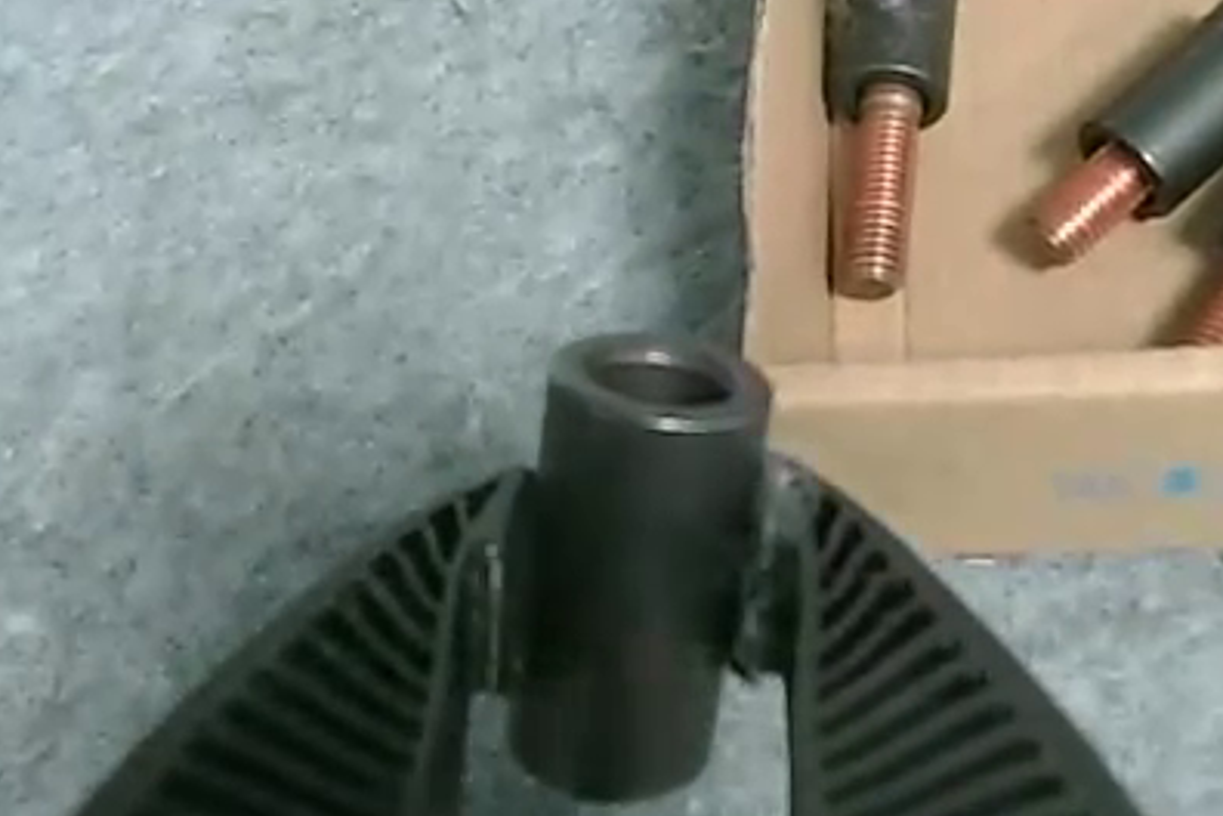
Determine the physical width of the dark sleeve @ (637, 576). 0.023 meters
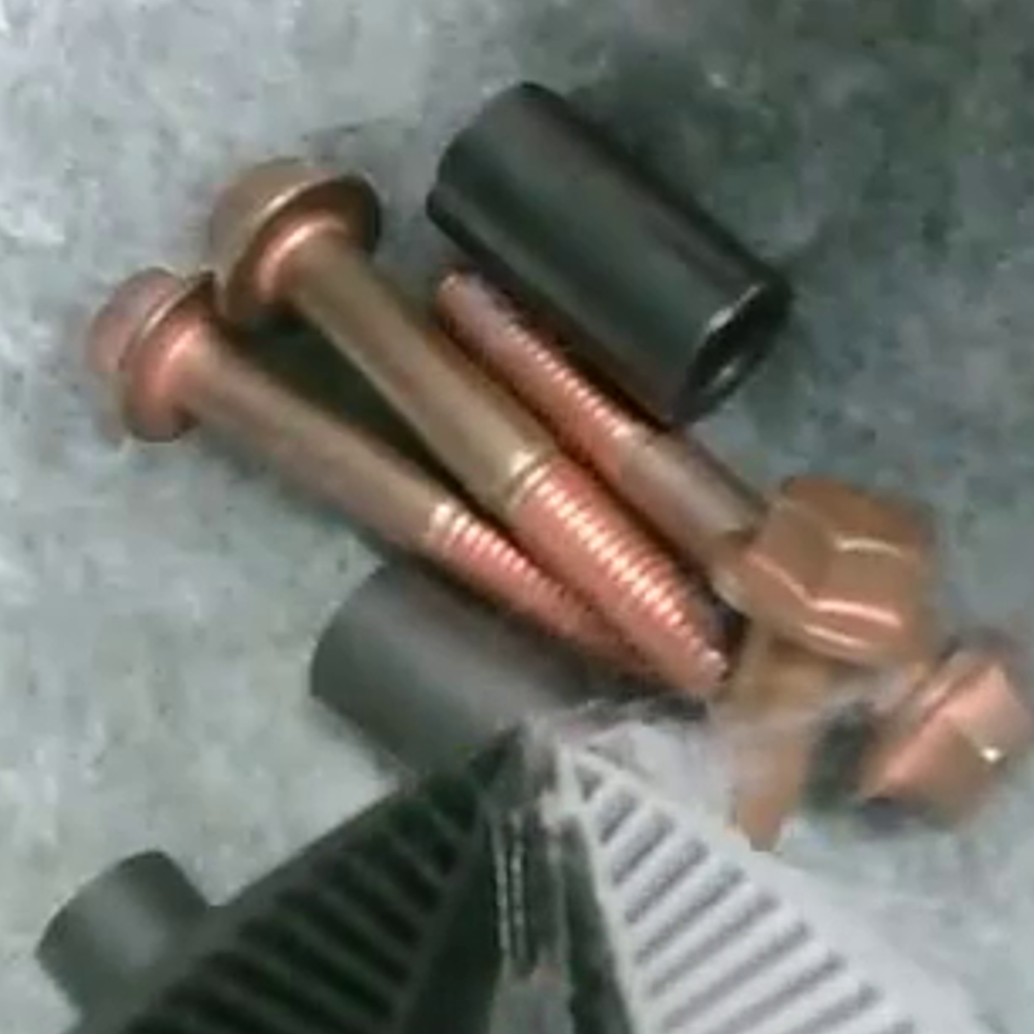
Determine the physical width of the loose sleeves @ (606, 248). 0.017 meters
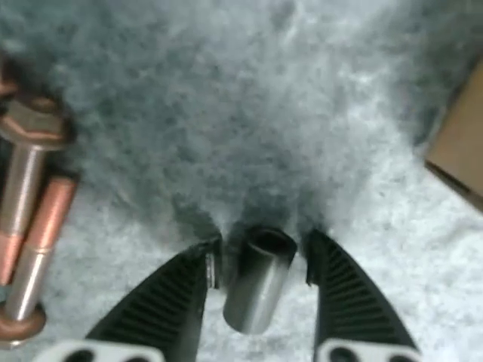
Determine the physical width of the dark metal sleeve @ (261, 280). 0.015 meters
